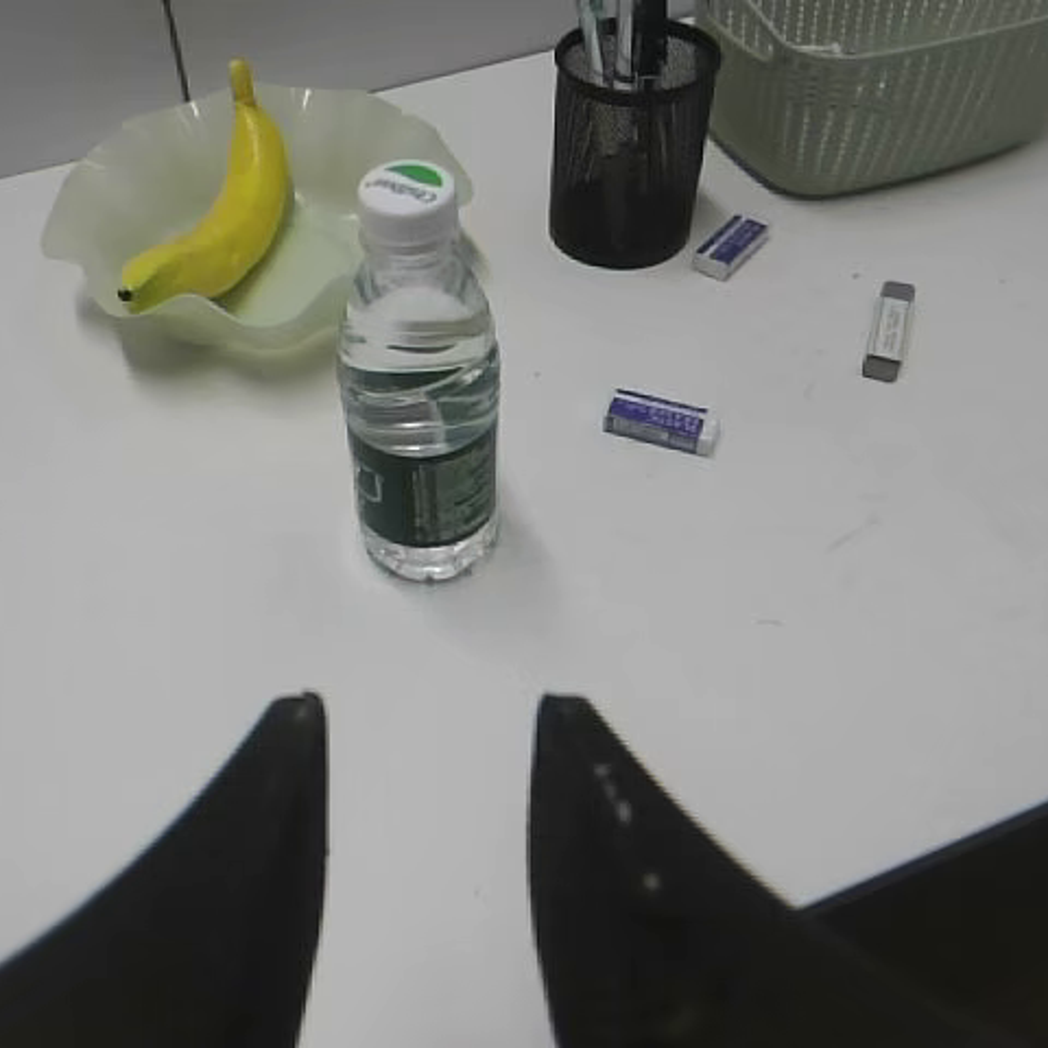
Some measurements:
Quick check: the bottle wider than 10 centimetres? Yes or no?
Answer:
no
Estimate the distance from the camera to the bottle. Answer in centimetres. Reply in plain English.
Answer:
In this image, the depth of the bottle is roughly 36.5 centimetres.
